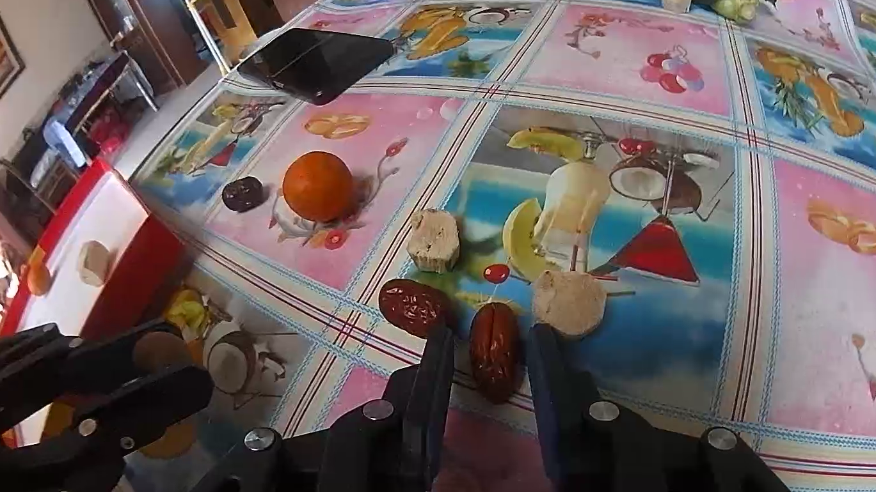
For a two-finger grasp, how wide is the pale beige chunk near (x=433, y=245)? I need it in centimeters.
2.0 cm

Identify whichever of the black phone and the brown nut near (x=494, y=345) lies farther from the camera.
the black phone

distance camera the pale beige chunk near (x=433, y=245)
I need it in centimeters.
14.5 cm

